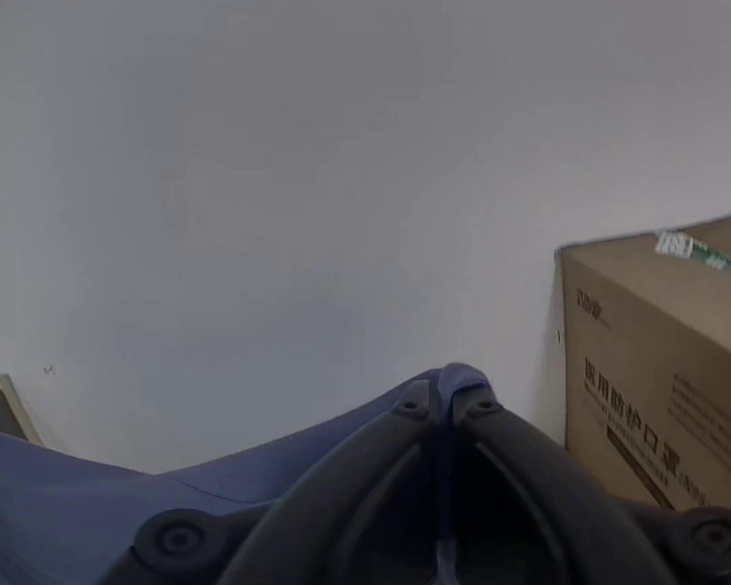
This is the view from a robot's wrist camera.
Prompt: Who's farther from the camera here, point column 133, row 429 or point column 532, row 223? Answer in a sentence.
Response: Point column 133, row 429 is further away.

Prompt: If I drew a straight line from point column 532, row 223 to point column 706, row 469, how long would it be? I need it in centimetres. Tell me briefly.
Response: About 49.4 centimeters.

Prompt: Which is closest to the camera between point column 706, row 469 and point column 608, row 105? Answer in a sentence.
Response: Point column 706, row 469 is in front.

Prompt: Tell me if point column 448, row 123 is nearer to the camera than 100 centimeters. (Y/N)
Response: Y.

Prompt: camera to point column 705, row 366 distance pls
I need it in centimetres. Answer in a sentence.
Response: Its depth is about 28.6 centimeters.

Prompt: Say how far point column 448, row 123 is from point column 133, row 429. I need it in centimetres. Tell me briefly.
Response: Estimated: 101.1 centimeters.

